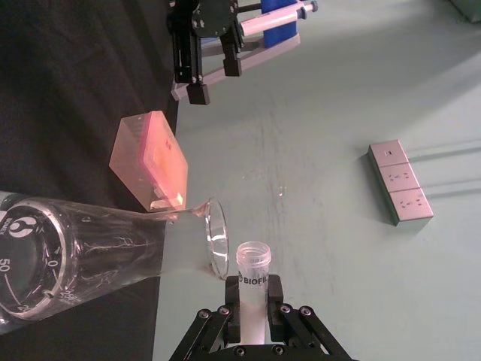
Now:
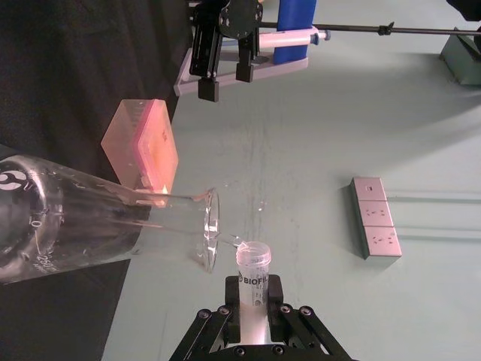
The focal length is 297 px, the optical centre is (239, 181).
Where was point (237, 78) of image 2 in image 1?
[226, 74]
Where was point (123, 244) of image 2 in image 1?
[138, 266]
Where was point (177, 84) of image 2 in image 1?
[174, 89]
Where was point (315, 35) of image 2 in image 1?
[301, 9]
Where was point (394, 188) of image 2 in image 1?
[416, 147]
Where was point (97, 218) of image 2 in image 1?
[108, 246]
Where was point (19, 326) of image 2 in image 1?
[68, 351]
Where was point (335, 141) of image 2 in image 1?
[344, 111]
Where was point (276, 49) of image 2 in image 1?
[264, 32]
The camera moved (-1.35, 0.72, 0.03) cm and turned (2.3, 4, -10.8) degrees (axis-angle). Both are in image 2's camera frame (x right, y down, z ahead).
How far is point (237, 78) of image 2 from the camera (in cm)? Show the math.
In image 1: (226, 74)
Lens distortion: small
Corrected for the turn = (226, 74) rotated by (-2.3, -4, 10.8) degrees = (225, 84)
Disparity in x = 225 − 237 = -12 px
Pixels from centre = 225 − 239 = -14 px
Depth = (focal length × move right − pixels from centre × move ahead) ÷ disparity = (297 × (-1.35) − (-14) × 0.03) ÷ (-12) = (-400.95 − (-0.42)) ÷ (-12) = -400.53 ÷ (-12) = 33.4 cm
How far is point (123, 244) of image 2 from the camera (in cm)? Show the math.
In image 1: (138, 266)
Lens distortion: small
Corrected for the turn = (138, 266) rotated by (-2.3, -4, 10.8) degrees = (97, 258)
Disparity in x = 97 − 123 = -26 px
Pixels from centre = 97 − 239 = -142 px
Depth = (focal length × move right − pixels from centre × move ahead) ÷ disparity = (297 × (-1.35) − (-142) × 0.03) ÷ (-26) = (-400.95 − (-4.26)) ÷ (-26) = -396.69 ÷ (-26) = 15.3 cm
